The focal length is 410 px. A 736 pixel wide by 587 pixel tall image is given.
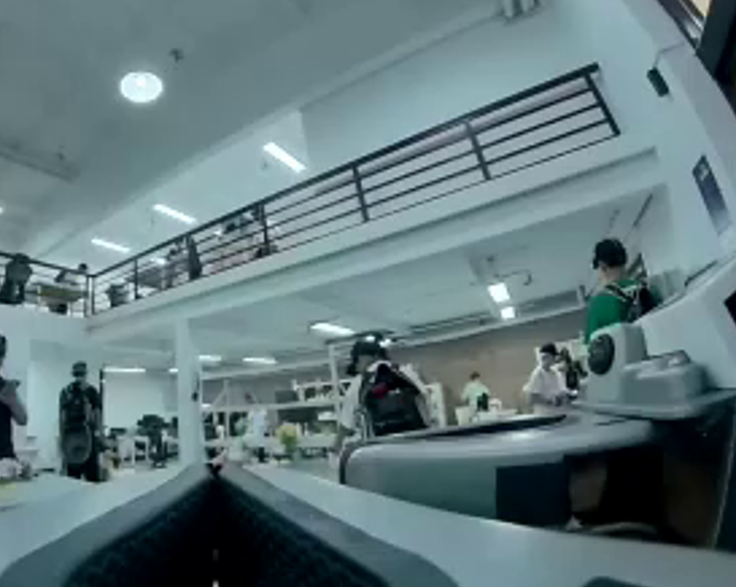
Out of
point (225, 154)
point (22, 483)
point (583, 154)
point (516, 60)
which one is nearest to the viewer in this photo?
point (22, 483)

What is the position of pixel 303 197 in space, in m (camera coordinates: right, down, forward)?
(-0.888, -1.389, 5.812)

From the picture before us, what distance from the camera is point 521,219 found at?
14.032 ft

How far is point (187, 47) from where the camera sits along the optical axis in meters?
5.11

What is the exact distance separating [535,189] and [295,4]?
4084 mm

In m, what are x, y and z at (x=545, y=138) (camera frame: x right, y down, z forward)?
(2.028, -1.636, 4.506)

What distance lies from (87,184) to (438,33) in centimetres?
733.2

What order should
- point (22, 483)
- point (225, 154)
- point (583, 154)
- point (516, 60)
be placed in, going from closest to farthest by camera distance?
point (22, 483) < point (583, 154) < point (516, 60) < point (225, 154)

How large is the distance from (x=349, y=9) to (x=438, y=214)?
3.42m

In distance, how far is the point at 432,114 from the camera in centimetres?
509.1

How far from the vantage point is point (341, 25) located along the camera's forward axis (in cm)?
533.8

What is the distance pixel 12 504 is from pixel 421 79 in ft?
19.45

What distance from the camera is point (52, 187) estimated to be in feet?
22.99

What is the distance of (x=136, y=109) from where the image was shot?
5915 mm

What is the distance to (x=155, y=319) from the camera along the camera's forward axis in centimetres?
578.5

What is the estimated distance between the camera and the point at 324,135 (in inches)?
223.55

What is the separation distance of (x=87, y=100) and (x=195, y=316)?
14.080ft

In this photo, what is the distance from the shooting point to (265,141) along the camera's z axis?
7118 mm

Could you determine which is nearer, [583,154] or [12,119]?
[583,154]

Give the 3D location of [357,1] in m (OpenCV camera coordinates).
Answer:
(0.118, -4.184, 5.260)

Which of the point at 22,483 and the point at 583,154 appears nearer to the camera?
the point at 22,483

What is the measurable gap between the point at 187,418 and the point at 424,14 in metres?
6.42

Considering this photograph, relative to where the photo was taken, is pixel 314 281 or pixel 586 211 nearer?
pixel 586 211
